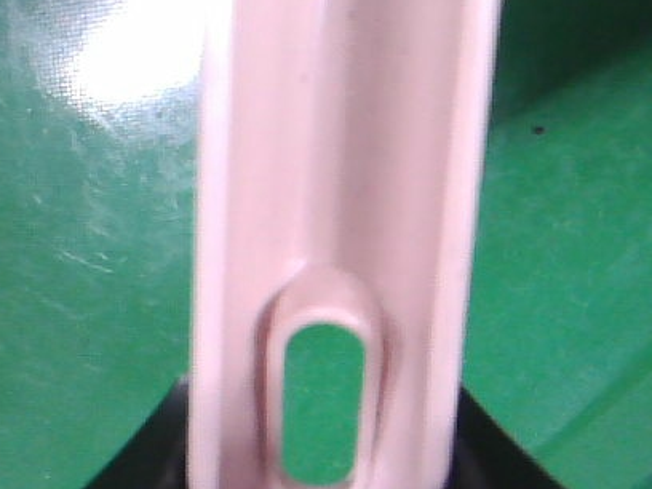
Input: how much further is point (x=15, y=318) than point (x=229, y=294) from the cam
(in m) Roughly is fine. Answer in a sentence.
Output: It's 0.12 m farther away.
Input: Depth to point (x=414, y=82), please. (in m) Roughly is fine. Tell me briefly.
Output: Approximately 0.11 m.
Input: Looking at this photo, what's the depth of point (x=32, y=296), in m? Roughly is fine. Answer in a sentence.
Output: The depth is 0.22 m.
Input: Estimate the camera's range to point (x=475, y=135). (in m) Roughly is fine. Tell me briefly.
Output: Close to 0.10 m.
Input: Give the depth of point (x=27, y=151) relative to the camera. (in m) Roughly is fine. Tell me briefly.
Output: Approximately 0.19 m.
